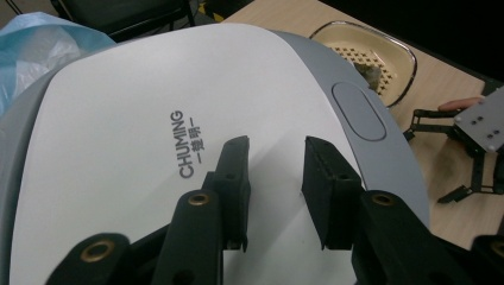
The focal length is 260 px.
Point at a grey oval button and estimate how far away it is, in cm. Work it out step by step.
Position in the image: (358, 111)
Endpoints: (339, 83), (377, 141)
Span in the image = √((377 − 339)² + (141 − 83)²) = 69 px
Actual span ≈ 4.0 cm
Distance from the camera = focal length × actual span ÷ span in the image = 260 × 4.0 ÷ 69 = 15.1 cm
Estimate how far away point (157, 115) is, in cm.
11.9
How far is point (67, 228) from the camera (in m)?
0.089
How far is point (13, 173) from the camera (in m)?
0.096
